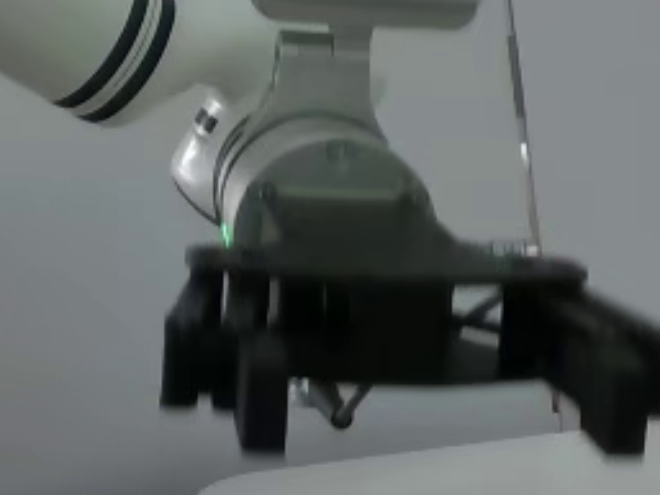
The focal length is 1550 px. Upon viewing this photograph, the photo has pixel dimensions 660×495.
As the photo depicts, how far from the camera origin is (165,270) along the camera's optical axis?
0.852 m

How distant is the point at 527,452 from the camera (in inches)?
33.94

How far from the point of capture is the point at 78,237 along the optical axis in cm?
84.9

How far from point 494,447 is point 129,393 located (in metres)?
0.204

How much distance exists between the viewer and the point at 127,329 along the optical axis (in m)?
0.858

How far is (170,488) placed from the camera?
87.6 cm

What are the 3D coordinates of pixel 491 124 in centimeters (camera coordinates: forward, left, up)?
(84.0, -8.8, 6.7)

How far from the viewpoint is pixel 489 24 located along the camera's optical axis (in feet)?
2.721

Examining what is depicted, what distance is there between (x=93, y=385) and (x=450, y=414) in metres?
0.199

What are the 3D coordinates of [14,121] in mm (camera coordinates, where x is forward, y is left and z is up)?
(838, 171, 68)

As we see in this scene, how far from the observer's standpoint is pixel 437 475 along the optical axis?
843 mm

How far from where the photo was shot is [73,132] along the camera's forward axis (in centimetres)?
83.8

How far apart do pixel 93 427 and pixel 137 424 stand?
0.024 m

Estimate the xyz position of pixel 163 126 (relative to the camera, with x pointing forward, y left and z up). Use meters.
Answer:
(0.837, 0.090, 0.065)

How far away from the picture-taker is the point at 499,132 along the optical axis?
841 mm
